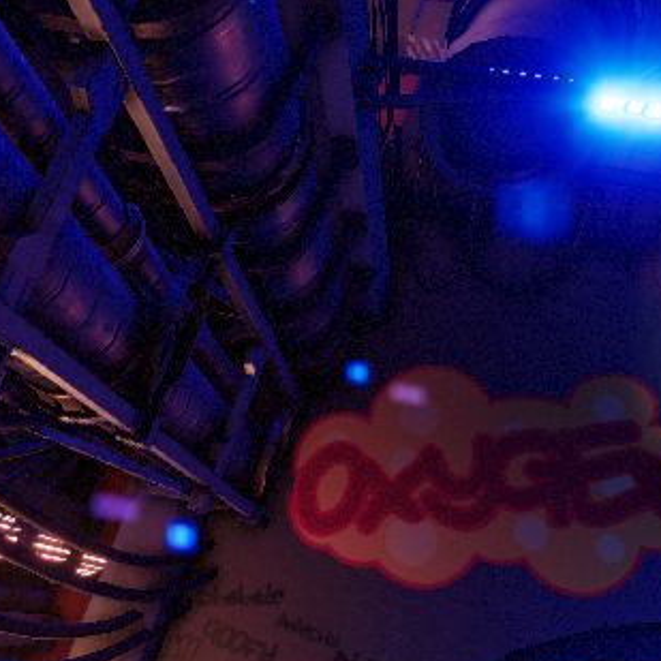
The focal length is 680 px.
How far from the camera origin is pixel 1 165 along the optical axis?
4621 mm

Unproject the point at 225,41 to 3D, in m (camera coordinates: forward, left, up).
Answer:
(5.95, 0.88, 2.26)

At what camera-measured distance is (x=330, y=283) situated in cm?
990

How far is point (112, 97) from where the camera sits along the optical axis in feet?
17.1

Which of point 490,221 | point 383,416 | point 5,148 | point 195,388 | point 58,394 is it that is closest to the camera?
point 5,148

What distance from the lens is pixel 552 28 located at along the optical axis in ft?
33.1

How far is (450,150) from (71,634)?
29.6 feet

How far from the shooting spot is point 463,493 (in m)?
11.8

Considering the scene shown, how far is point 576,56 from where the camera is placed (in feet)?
32.7

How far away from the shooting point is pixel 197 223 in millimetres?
7061

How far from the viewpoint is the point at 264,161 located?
7.27 metres

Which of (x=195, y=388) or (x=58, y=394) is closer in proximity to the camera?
(x=58, y=394)

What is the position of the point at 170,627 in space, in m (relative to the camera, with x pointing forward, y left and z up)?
(11.33, 2.87, -5.32)

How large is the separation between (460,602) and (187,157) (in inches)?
330

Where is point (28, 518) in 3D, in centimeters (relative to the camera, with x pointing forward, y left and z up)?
(641, 302, -189)

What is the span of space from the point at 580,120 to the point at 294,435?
670cm

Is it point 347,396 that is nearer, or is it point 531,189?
point 531,189

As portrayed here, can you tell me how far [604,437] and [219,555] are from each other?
7.03 meters

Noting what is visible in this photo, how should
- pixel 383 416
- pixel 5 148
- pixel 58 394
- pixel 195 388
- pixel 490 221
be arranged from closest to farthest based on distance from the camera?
1. pixel 5 148
2. pixel 58 394
3. pixel 195 388
4. pixel 383 416
5. pixel 490 221

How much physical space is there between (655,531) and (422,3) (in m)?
13.6

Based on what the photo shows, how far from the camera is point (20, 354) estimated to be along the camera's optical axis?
480 centimetres

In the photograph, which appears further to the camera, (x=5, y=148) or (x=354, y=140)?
(x=354, y=140)

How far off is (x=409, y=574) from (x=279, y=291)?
5.44m
